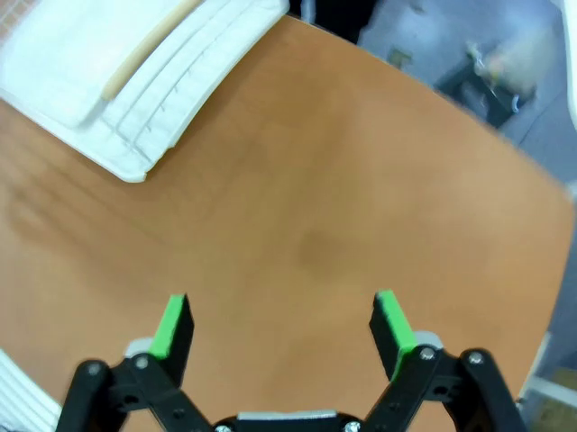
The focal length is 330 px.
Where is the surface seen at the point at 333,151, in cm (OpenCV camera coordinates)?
(4.8, -7.8, 35.2)

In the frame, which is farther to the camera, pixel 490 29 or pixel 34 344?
pixel 490 29

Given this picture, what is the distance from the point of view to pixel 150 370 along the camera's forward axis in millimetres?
96

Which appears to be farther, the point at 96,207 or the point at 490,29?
the point at 490,29

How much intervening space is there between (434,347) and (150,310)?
0.31 metres

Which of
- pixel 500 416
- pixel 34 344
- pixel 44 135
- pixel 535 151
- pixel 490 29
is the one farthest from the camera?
pixel 490 29

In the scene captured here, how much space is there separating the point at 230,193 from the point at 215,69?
141 millimetres

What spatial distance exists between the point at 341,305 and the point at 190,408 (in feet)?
0.88

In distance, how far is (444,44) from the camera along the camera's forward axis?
48.72 inches

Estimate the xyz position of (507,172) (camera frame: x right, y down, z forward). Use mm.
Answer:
(281, -65, 352)

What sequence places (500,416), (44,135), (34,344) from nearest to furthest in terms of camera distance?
1. (500,416)
2. (34,344)
3. (44,135)

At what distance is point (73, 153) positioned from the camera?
1.156ft

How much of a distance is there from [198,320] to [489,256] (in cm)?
34.4

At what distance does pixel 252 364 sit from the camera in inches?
12.91

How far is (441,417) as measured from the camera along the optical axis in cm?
31.7

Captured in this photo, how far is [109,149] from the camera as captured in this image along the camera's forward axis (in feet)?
1.03

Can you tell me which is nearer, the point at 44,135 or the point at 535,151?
the point at 44,135

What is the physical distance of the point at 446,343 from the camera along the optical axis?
328mm

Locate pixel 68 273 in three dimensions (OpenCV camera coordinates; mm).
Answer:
(-273, 63, 337)

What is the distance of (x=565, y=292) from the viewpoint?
103.2 cm

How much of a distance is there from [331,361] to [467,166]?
278 mm

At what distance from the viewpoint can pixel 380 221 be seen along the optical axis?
344mm

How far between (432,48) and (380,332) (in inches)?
59.40
